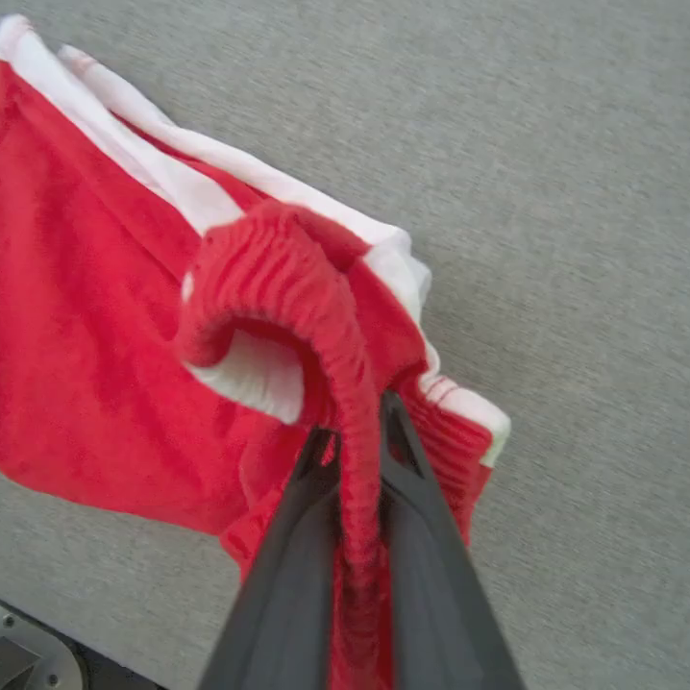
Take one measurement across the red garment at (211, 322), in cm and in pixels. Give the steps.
True size ≈ 15.3 cm
Endpoints: (107, 509), (292, 178)
Apparent size = √((292 − 107)² + (509 − 178)²) = 379 px
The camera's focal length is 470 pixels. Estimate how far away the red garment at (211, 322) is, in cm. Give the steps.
Distance = focal length × true size ÷ apparent size = 470 × 15.3 ÷ 379 = 19.0 cm
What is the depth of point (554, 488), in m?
0.195
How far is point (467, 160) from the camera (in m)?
0.208
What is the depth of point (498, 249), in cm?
20.3
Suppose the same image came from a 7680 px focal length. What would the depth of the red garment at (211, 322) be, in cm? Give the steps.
Distance = focal length × true size ÷ apparent size = 7680 × 15.3 ÷ 379 = 310.0 cm
